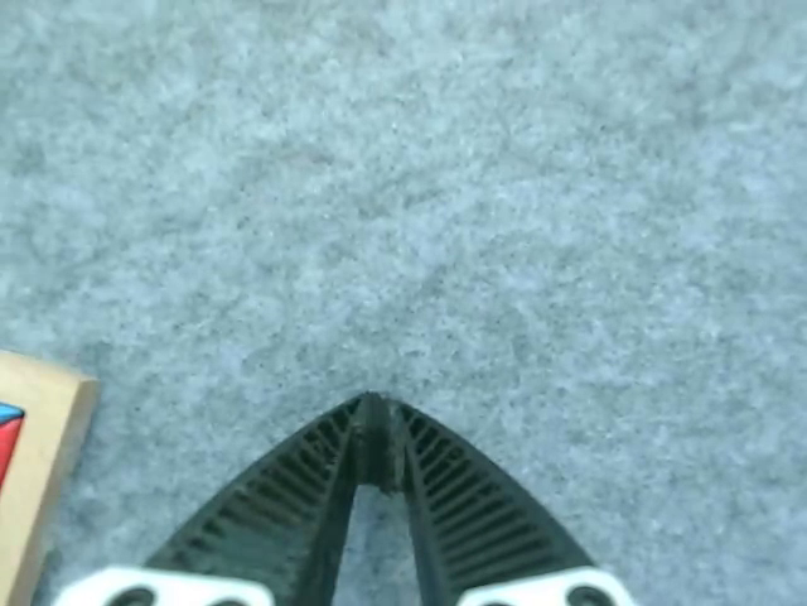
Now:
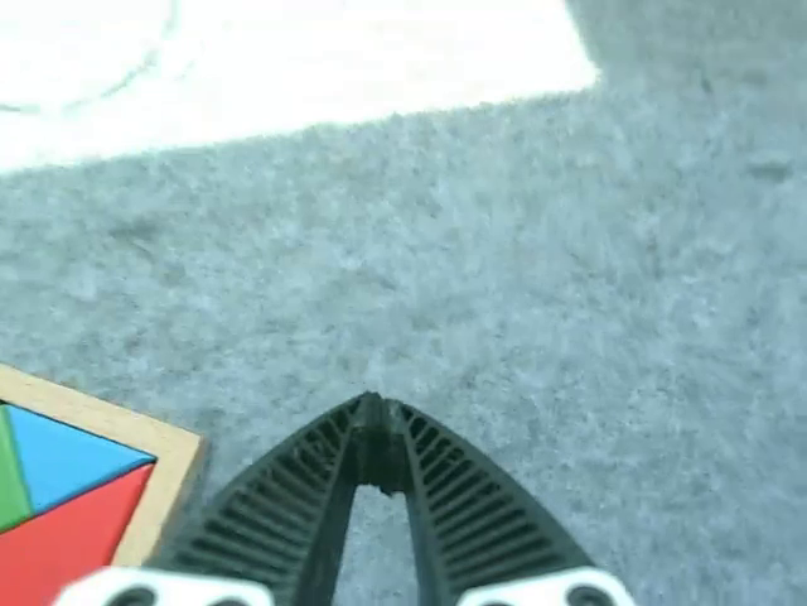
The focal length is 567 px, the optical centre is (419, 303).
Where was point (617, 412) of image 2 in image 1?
[633, 315]
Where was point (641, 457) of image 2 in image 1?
[662, 373]
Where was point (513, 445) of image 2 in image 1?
[495, 370]
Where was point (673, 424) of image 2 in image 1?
[708, 330]
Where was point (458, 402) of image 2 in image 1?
[420, 315]
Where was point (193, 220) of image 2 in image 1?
[47, 79]
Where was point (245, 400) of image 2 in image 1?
[139, 328]
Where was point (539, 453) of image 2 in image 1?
[527, 377]
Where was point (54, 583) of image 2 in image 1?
out of view
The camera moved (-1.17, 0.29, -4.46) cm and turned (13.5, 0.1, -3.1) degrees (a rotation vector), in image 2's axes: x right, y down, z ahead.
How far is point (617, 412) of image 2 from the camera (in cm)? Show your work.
Match in image 1: (633, 315)
Lens distortion: small
With the camera's turn undone = (633, 315) rotated by (-13.5, -0.1, 3.1) degrees = (635, 464)
Parallax in y = 464 - 412 = 52 px
Pixels from centre = 464 - 303 = 161 px
Depth = (focal length · move down - pixels from centre · move ahead) / parallax = (567 · 0.29 - 161 · (-4.46)) / 52 = (164.43 - (-718.06)) / 52 = 882.49 / 52 = 17.0 cm
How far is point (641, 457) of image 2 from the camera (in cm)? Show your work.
Match in image 1: (662, 373)
Lens distortion: small
With the camera's turn undone = (662, 373) rotated by (-13.5, -0.1, 3.1) degrees = (668, 530)
Parallax in y = 530 - 457 = 73 px
Pixels from centre = 530 - 303 = 227 px
Depth = (focal length · move down - pixels from centre · move ahead) / parallax = (567 · 0.29 - 227 · (-4.46)) / 73 = (164.43 - (-1012.42)) / 73 = 1176.85 / 73 = 16.1 cm
